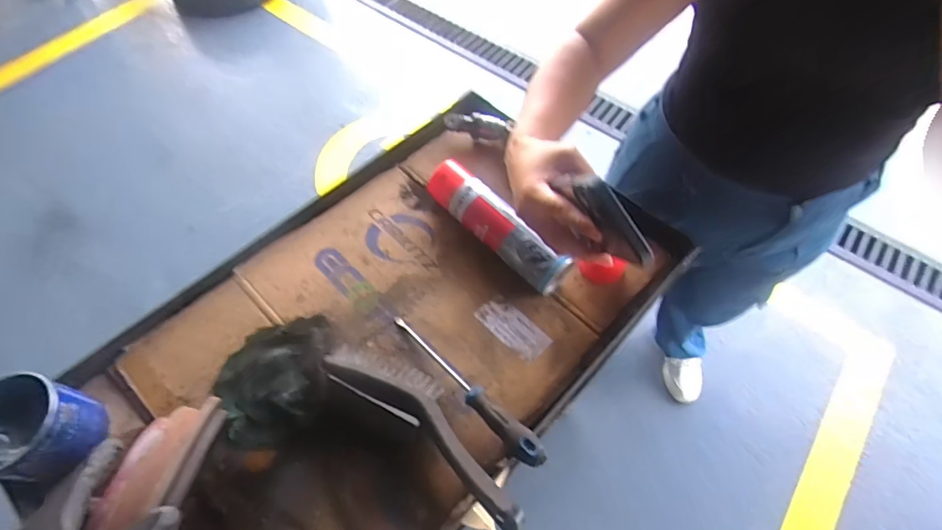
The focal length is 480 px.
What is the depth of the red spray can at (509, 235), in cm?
68.1
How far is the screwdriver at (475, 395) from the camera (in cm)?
57.8
